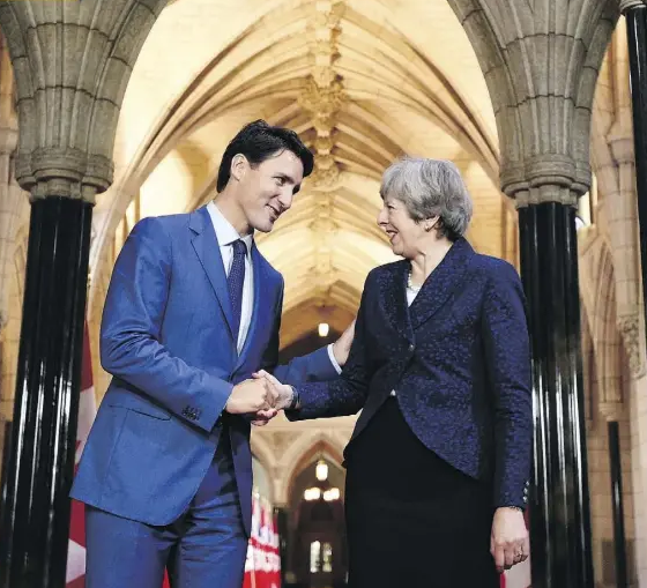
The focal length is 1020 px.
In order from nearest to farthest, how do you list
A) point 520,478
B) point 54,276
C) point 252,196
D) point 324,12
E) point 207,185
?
point 520,478 → point 252,196 → point 54,276 → point 324,12 → point 207,185

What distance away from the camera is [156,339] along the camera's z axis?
2238 millimetres

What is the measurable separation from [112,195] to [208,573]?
39.4ft

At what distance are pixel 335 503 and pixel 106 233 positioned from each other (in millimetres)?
19769

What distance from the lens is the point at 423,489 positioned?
6.75 ft

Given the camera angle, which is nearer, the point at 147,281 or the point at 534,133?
the point at 147,281

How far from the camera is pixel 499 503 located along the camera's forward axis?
1.99 metres

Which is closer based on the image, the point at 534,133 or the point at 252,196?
the point at 252,196

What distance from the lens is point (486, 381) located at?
2126 millimetres

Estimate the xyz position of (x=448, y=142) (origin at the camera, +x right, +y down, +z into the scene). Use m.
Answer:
(2.11, -2.54, 17.09)

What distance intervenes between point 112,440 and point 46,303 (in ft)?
17.1

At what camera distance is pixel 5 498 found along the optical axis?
6.80 m

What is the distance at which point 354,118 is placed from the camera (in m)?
17.4

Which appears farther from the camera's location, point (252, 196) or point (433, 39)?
point (433, 39)

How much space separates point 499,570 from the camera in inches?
79.4

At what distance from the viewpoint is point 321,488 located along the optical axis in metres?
31.1

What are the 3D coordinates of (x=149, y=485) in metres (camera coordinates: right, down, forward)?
(-0.37, 0.41, 2.15)

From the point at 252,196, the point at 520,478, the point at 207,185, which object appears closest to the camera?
the point at 520,478

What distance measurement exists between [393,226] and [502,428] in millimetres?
507

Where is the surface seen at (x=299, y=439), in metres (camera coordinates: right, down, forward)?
(-0.62, 3.78, 26.42)

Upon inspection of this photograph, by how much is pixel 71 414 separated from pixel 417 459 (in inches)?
209

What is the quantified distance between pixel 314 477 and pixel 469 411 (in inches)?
1150

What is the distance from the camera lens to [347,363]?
2352 millimetres
